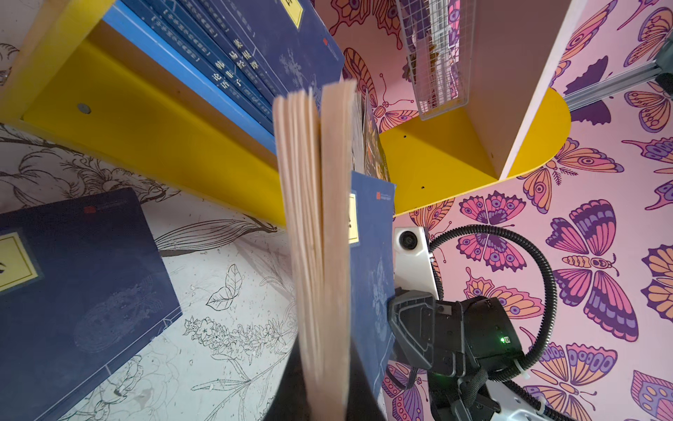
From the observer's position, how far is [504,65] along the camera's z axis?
0.284 metres

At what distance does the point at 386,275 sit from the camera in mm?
202

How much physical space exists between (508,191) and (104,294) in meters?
0.927

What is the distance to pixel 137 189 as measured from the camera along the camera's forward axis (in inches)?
9.95

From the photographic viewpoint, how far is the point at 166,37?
0.499ft

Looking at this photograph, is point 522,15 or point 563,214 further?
point 563,214

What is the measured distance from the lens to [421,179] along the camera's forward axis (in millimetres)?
507

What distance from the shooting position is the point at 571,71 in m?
0.624

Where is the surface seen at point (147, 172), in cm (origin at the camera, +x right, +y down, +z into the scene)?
(-19.3, -3.4, 25.9)

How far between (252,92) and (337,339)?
0.648 ft

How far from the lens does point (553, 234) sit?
64.5cm

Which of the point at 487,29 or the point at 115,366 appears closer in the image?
the point at 115,366

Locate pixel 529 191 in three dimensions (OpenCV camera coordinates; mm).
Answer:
(615, -39, 700)

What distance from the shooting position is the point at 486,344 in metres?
0.272

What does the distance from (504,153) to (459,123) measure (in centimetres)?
15.1

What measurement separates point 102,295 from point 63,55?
0.533 feet

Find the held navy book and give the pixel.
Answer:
[313,225]
